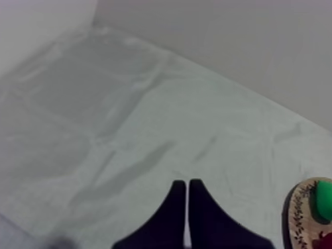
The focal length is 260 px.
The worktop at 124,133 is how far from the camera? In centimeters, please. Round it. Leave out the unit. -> 41
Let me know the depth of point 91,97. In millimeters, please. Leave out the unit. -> 457
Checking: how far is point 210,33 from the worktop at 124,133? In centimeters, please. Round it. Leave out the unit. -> 37
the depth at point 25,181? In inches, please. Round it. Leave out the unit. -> 12
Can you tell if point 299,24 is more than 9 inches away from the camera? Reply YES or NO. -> YES
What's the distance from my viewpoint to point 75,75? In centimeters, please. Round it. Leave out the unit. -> 49
